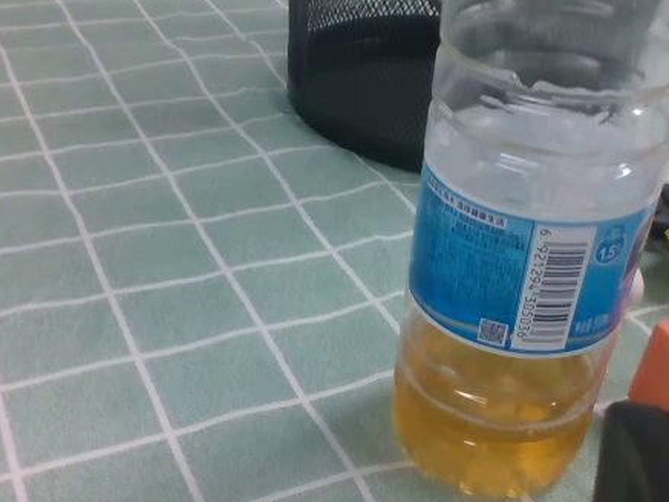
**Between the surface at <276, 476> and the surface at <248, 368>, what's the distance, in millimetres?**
Approximately 52 millimetres

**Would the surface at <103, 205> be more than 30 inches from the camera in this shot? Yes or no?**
No

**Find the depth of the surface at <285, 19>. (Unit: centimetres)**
Approximately 61.7 centimetres

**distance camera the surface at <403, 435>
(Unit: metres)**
Approximately 0.297 metres

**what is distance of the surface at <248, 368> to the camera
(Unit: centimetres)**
Approximately 32.9 centimetres

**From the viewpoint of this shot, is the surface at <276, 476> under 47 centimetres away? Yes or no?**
Yes

